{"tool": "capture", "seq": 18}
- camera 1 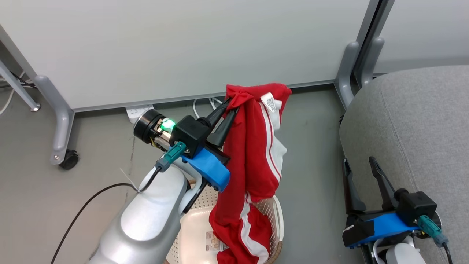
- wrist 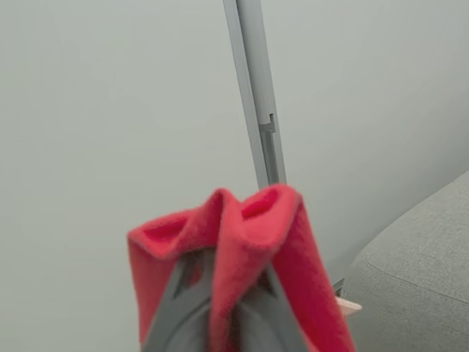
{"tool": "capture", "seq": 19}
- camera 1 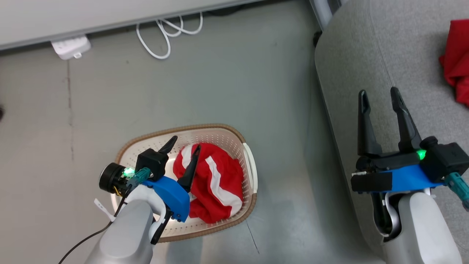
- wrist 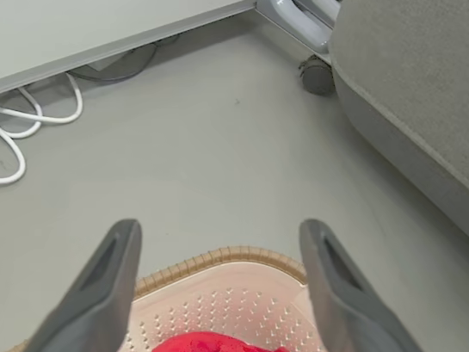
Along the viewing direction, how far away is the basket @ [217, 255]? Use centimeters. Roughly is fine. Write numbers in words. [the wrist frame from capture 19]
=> thirty centimetres
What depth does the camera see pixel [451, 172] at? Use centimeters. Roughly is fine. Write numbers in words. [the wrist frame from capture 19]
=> forty-three centimetres
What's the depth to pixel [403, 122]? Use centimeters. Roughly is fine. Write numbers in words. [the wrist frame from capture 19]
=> forty-six centimetres
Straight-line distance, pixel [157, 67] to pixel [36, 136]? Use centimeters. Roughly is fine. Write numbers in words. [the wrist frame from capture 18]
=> nineteen centimetres
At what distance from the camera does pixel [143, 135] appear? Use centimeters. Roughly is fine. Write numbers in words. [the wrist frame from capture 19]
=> fifty-nine centimetres
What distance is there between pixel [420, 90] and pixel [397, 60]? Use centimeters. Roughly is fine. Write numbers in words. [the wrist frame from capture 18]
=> thirteen centimetres
